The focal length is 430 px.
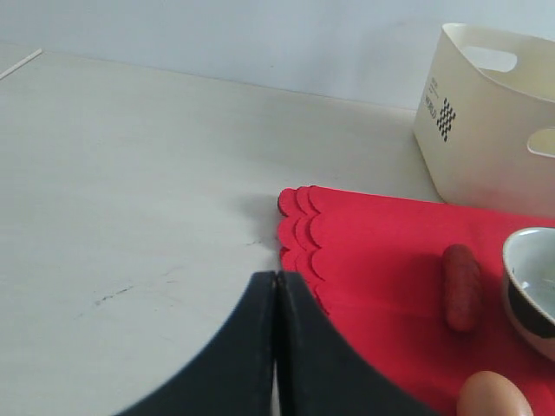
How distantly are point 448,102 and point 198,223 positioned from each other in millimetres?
290

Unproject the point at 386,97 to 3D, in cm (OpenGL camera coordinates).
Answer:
(17.1, 14.1, -66.2)

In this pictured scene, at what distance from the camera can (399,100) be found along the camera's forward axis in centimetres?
66.4

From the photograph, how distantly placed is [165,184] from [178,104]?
182mm

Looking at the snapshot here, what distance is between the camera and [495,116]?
39.2 cm

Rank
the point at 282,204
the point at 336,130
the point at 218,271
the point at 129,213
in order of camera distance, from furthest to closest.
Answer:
the point at 336,130, the point at 282,204, the point at 129,213, the point at 218,271

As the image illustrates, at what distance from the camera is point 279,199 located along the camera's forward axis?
42.2cm

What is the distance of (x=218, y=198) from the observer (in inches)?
16.60

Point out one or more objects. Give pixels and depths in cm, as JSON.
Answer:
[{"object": "red sausage", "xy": [460, 287], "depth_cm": 32.5}]

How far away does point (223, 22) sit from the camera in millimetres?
614

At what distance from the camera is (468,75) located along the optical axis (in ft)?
1.356

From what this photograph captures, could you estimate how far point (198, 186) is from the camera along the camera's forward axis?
43.3 cm

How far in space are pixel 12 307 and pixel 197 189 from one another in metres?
0.186

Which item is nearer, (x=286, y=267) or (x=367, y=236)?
(x=286, y=267)

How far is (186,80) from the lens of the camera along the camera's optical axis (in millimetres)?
642

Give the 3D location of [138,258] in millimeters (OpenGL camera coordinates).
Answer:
(-110, -56, -344)

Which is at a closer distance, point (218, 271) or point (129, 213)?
point (218, 271)

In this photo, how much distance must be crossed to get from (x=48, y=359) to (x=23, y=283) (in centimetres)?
6.9
